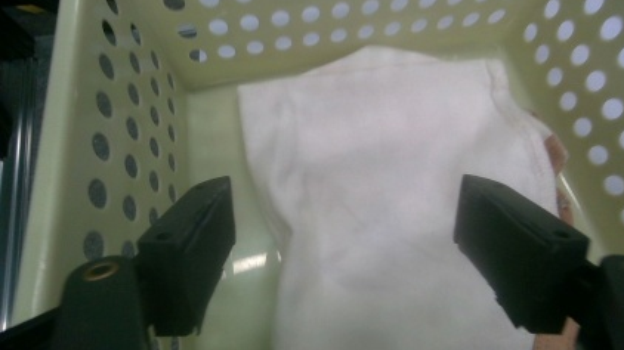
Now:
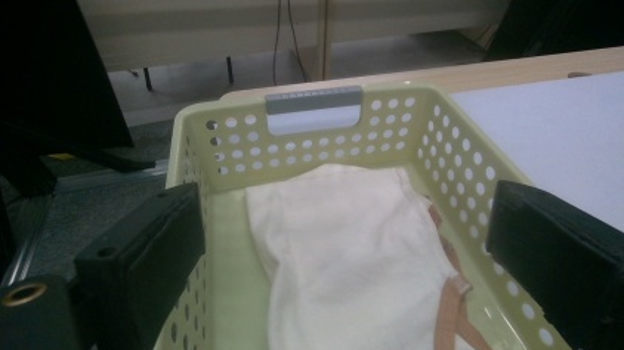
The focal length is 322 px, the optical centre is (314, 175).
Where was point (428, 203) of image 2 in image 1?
[544, 131]
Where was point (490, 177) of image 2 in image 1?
out of view
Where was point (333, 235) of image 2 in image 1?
[377, 176]
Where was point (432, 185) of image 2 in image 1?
[541, 93]
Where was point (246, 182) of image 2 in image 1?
[238, 75]
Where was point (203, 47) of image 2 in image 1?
out of view
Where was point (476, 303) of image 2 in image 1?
hidden
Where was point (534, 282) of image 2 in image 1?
on the gripper
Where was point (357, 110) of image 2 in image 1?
out of view
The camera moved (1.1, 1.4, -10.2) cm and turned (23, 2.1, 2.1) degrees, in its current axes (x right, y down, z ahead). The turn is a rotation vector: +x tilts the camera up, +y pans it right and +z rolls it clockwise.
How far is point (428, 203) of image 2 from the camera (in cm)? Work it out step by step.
Same point in image 1: (544, 131)
Lens distortion: small
With the camera's turn undone = (544, 131) rotated by (-23, -2.1, -2.1) degrees = (532, 254)
Parallax in x = 532 - 428 = 104 px
Pixels from centre = 532 - 314 = 218 px
Depth = (focal length * move right - pixels from centre * move ahead) / parallax = (322 * 1.1 - 218 * (-10.2)) / 104 = (354.2 - (-2223.6)) / 104 = 2577.8 / 104 = 24.8 cm
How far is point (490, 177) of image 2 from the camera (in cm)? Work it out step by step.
Same point in image 1: out of view, so can't triangulate
Estimated depth: about 21.5 cm
